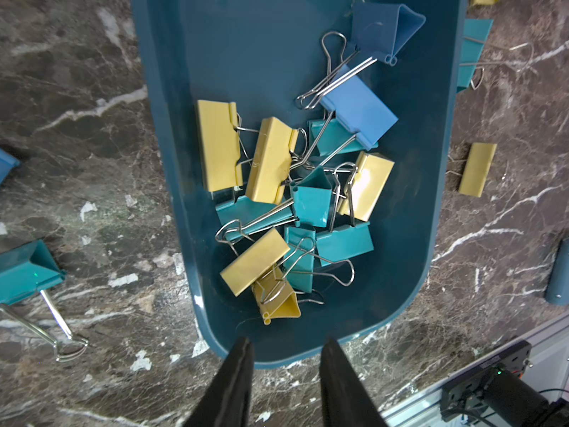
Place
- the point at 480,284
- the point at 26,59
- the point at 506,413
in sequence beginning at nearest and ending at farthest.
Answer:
the point at 26,59 < the point at 480,284 < the point at 506,413

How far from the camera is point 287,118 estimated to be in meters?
0.175

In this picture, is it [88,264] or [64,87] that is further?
[88,264]

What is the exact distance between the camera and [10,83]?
126mm

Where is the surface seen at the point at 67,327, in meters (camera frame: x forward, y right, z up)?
(0.164, -0.148, -0.073)

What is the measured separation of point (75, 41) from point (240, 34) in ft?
0.294

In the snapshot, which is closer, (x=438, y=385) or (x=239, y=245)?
(x=239, y=245)

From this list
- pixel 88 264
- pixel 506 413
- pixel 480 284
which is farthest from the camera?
pixel 506 413

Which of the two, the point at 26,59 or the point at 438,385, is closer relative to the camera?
the point at 26,59

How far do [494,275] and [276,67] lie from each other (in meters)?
0.386

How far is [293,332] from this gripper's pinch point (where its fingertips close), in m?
0.079

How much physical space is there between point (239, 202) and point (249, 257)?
3.8 cm

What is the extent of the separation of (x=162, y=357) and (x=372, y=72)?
26.8 centimetres

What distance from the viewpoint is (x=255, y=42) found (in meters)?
0.156

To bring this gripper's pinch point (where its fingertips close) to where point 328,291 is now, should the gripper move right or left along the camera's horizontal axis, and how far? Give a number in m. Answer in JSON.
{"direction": "right", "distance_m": 0.036}

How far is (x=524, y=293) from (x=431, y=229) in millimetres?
367

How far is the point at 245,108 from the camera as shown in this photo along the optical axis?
0.164 meters

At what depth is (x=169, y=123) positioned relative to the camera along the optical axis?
0.099 metres

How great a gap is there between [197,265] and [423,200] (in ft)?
0.498

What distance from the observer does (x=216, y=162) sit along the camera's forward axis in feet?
0.491

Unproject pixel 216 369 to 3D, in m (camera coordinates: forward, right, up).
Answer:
(0.216, -0.061, -0.131)

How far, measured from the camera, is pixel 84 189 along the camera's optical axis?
149 mm

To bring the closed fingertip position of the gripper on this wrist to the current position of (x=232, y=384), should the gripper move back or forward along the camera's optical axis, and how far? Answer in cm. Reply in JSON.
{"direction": "back", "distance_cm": 2.7}

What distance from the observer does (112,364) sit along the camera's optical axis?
0.601 ft

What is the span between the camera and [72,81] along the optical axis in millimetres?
134

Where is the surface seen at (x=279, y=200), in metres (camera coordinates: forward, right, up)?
(0.170, -0.004, 0.009)

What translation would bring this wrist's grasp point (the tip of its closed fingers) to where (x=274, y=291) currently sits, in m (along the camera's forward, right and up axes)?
(0.072, -0.008, -0.001)
